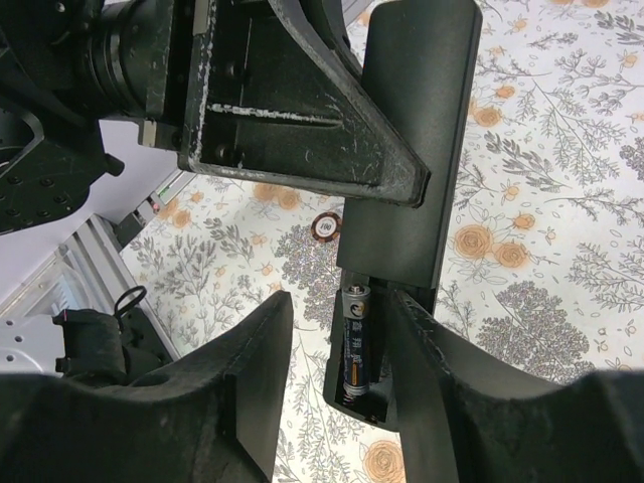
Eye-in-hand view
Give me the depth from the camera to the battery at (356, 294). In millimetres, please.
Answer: about 153 mm
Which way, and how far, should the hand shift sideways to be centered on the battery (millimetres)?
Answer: right by 6 mm
